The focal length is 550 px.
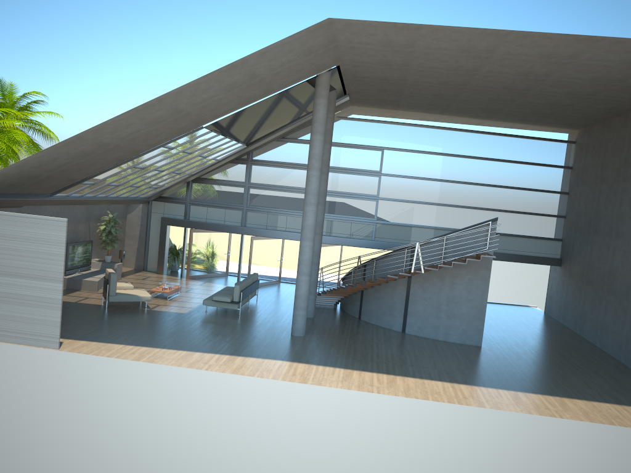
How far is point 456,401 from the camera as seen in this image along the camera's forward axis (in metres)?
10.8

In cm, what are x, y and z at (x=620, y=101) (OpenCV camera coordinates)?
(834, -369, 1492)

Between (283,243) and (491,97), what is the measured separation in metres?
10.0

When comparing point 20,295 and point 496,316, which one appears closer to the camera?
point 20,295

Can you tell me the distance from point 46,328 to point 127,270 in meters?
10.7

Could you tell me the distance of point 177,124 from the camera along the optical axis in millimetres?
13254

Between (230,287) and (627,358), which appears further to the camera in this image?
(230,287)

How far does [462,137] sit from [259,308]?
9.90m

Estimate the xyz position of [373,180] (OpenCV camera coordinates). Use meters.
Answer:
(2.17, -2.10, 20.34)

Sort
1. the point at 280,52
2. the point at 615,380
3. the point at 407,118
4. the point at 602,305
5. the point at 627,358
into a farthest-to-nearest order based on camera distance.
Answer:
the point at 407,118, the point at 602,305, the point at 627,358, the point at 615,380, the point at 280,52

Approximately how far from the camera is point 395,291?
53.0ft

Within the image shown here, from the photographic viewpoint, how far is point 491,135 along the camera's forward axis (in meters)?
20.4

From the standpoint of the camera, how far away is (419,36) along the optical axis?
10929 mm

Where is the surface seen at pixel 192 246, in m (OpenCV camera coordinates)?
(-4.77, 0.39, 21.22)

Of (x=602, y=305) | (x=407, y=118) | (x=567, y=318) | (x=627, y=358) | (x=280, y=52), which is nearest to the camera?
(x=280, y=52)

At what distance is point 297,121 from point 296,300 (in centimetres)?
688

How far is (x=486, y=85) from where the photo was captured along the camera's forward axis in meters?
14.6

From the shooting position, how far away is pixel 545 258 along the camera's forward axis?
2059 centimetres

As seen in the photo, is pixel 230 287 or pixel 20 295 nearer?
pixel 20 295

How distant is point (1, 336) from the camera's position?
38.0ft

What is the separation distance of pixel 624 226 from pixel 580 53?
6.94 m

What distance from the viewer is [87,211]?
63.2 feet

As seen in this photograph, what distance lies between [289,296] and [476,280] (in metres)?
7.18
